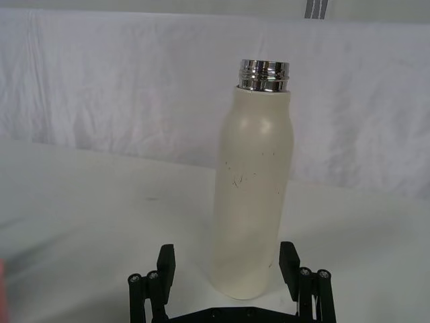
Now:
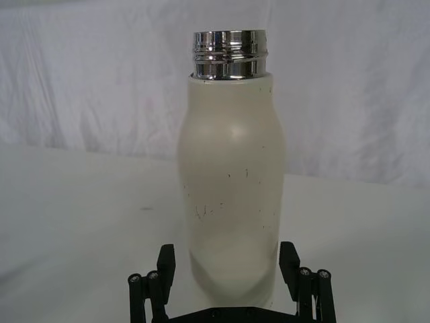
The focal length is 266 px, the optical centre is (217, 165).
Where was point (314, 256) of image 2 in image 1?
[296, 237]
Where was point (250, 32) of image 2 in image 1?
[281, 64]
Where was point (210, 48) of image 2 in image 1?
[254, 71]
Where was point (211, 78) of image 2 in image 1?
[252, 89]
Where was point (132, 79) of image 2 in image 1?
[132, 85]
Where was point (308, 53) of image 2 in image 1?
[290, 77]
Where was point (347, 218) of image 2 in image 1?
[319, 211]
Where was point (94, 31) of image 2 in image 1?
[100, 39]
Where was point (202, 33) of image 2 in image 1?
[250, 61]
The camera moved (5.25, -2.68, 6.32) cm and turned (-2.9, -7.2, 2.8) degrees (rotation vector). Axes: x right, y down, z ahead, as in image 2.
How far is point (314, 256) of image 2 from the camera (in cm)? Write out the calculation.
Same point in image 1: (296, 237)
Lens distortion: small
With the camera's turn undone = (296, 237) rotated by (2.9, 7.2, -2.8) degrees = (336, 221)
Shift in y = 221 - 256 = -35 px
Pixels from centre = 221 - 165 = 56 px
Depth = (focal length * move down - pixels from centre * move ahead) / shift = (266 * (-2.68) - 56 * 6.32) / (-35) = (-712.88 - 353.92) / (-35) = -1066.8 / (-35) = 30.5 cm
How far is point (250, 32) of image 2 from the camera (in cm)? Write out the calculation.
Same point in image 1: (281, 64)
Lens distortion: small
With the camera's turn undone = (281, 64) rotated by (2.9, 7.2, -2.8) degrees = (314, 40)
Shift in x = 314 - 250 = 64 px
Pixels from centre = 314 - 217 = 97 px
Depth = (focal length * move right - pixels from centre * move ahead) / shift = (266 * 5.25 - 97 * 6.32) / 64 = (1396.5 - 613.04) / 64 = 783.46 / 64 = 12.2 cm
